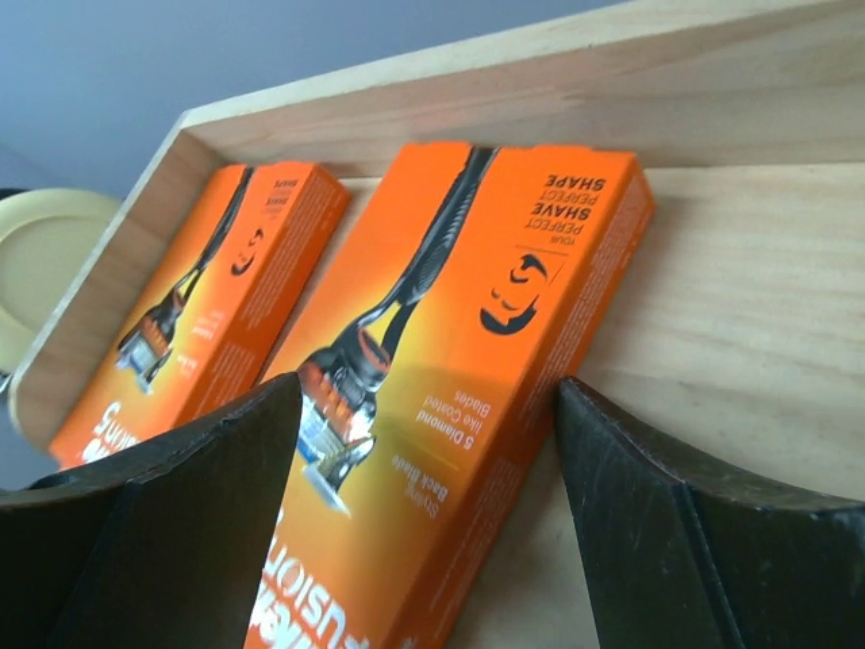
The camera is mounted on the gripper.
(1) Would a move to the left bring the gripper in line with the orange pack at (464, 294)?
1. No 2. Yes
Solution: 1.
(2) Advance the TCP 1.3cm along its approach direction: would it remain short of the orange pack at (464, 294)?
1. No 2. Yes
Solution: 2.
